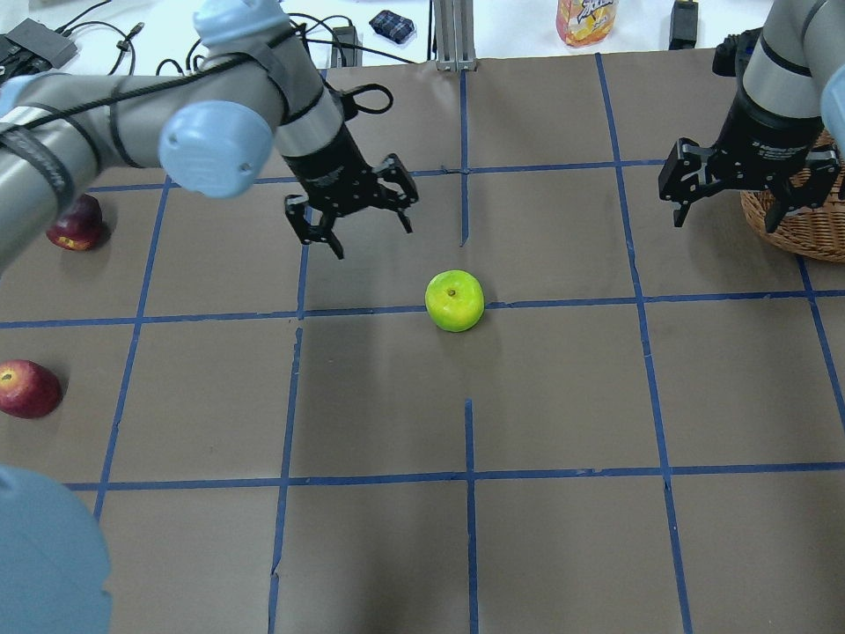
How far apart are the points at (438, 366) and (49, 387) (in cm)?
52.9
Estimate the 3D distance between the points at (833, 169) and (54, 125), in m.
0.635
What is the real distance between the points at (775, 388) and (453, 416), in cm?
42.5
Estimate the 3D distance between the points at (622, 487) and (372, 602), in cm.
33.6
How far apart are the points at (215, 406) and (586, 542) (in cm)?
51.9
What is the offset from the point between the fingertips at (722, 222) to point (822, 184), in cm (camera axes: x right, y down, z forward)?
5.5, -2.2, -8.2
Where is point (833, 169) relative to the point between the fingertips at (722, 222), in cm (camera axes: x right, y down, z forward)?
5.5, -3.1, -10.0
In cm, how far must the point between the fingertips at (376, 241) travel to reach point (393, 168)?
12.1
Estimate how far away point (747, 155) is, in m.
0.519
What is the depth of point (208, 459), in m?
0.809
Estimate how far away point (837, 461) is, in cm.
77.0
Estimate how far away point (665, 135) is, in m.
0.991
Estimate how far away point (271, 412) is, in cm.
83.5
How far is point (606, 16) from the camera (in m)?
1.139
